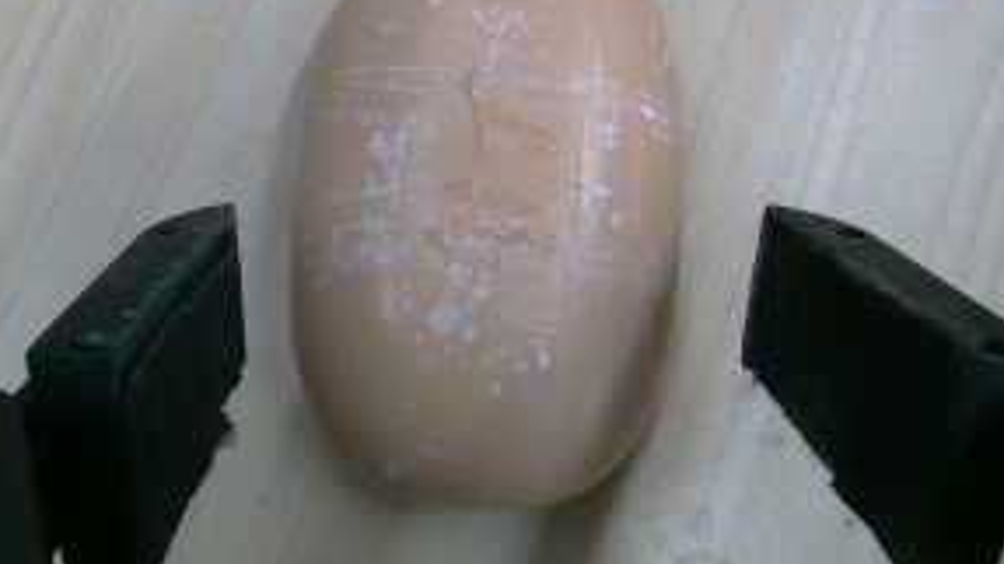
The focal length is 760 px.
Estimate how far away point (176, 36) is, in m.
0.140
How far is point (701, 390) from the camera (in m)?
0.127
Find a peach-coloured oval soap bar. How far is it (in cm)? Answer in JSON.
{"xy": [484, 243], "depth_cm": 10.4}
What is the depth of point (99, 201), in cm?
13.5
